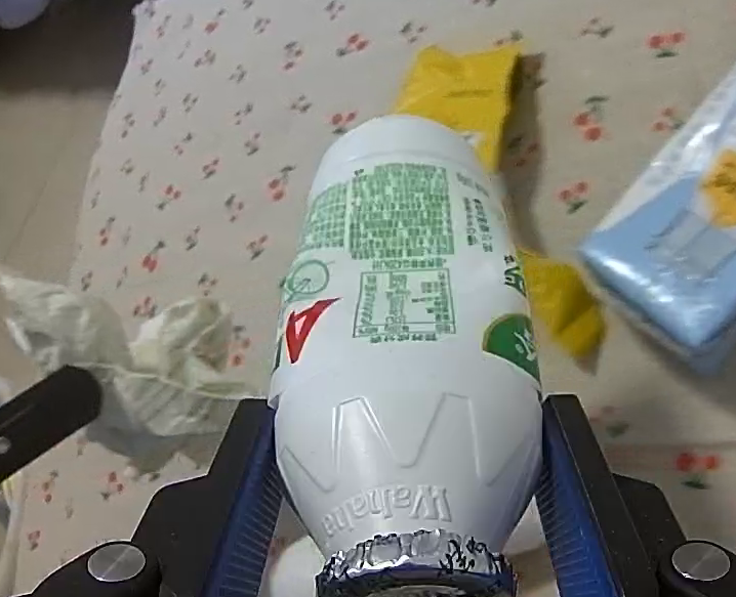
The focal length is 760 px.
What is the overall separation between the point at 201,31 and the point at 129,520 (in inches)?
11.52

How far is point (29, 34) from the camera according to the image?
146.1cm

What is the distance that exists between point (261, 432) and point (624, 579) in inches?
1.85

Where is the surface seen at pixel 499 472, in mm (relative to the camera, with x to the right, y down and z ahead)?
(15, 20, 86)

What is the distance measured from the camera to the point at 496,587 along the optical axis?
0.077 metres

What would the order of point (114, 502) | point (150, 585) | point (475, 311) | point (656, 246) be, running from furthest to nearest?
point (114, 502), point (656, 246), point (475, 311), point (150, 585)

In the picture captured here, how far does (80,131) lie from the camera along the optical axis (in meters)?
1.157

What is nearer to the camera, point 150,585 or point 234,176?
point 150,585

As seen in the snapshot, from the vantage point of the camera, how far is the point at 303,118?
36.4cm

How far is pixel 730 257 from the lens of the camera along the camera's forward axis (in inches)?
7.56

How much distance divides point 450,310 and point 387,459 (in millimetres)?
22

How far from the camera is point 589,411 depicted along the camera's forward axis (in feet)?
0.778

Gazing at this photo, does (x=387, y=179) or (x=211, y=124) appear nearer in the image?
(x=387, y=179)

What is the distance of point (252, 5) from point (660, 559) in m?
0.421

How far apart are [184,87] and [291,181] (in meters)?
0.132

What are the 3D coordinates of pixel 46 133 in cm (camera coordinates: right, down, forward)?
(-56.3, -27.4, 122.9)

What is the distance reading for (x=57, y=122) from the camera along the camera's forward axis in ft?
3.993

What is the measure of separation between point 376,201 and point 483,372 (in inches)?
1.34

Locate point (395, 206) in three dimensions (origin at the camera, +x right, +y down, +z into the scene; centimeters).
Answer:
(0.4, -1.3, 11.1)

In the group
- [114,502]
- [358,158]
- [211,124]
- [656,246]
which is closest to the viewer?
[358,158]

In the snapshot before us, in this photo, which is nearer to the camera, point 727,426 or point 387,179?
point 387,179

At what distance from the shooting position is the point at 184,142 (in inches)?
16.38

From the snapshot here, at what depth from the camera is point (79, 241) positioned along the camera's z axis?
469 mm
